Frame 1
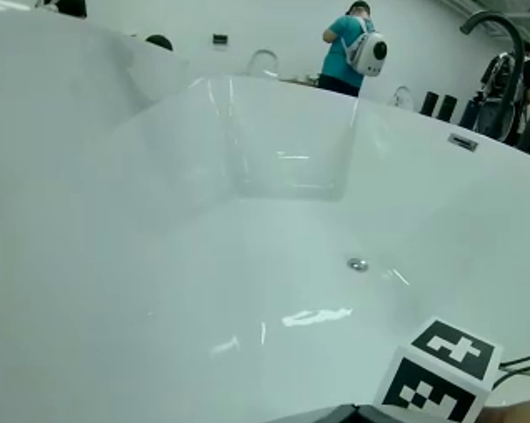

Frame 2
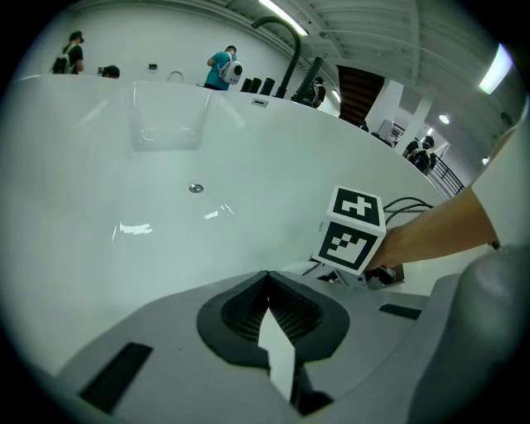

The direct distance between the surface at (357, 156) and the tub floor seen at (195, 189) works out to 23.8 inches.
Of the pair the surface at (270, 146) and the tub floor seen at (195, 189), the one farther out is the tub floor seen at (195, 189).
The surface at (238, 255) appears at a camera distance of 15.2 inches.
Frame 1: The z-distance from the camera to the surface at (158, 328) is 19.1 inches.
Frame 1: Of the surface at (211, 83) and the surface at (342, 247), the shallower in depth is the surface at (342, 247).
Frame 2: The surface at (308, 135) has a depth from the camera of 11.6 inches.
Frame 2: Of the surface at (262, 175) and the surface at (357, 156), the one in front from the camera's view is the surface at (357, 156).
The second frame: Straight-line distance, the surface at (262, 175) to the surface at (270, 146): 4.0 inches.
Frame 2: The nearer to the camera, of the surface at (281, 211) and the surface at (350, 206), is the surface at (350, 206).
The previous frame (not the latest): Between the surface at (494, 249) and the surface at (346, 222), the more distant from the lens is the surface at (346, 222).
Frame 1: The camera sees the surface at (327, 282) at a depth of 24.5 inches.
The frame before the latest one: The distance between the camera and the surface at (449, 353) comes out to 4.4 inches.
